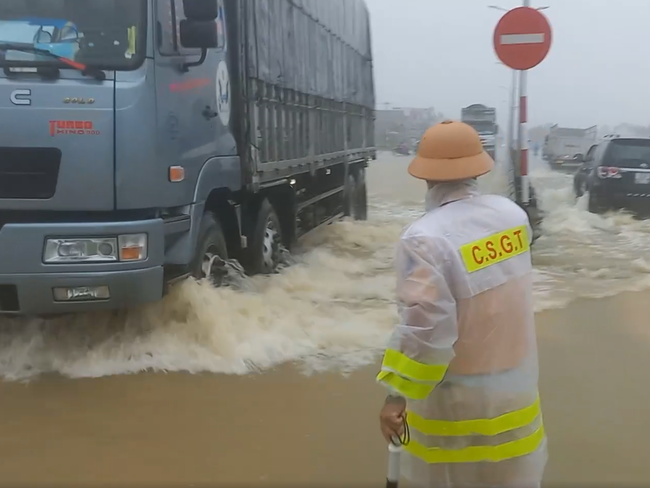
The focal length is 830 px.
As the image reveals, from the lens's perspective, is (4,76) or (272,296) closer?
(4,76)

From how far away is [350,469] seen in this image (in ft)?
13.2

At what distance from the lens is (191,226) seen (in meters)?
5.61

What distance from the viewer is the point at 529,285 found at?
2.76m

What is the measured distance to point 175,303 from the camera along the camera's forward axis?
5831mm

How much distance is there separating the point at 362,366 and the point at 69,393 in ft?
6.23

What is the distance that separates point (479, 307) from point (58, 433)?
9.20ft

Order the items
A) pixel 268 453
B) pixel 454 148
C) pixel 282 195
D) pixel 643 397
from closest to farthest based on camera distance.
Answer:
pixel 454 148
pixel 268 453
pixel 643 397
pixel 282 195

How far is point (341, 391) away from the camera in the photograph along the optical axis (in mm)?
5154

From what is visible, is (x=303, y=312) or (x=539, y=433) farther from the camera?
(x=303, y=312)

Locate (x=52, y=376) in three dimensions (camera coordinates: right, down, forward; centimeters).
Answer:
(-173, 84, 535)

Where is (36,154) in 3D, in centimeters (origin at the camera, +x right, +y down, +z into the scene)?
(-166, -51, 482)

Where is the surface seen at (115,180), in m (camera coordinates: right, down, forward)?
(-1.22, -0.37, 4.86)

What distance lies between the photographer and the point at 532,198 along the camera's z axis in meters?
12.7

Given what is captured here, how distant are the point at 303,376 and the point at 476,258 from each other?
9.93 ft

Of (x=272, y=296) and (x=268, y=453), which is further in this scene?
(x=272, y=296)

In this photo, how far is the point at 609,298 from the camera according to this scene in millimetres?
8032

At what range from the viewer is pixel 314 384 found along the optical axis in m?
5.27

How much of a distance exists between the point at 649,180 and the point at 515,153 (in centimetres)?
285

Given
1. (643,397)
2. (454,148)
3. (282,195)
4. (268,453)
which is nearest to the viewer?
(454,148)

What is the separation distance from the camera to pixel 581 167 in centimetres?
1782

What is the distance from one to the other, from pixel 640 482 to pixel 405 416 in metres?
1.78

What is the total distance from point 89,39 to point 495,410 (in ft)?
11.6
